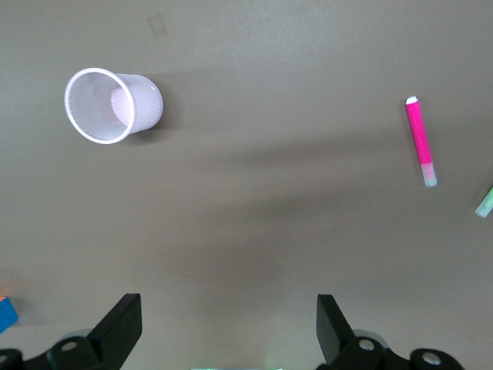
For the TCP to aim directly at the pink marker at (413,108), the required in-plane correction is 23 cm to the right and 15 cm up.
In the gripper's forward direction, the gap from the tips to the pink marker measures 25 cm.
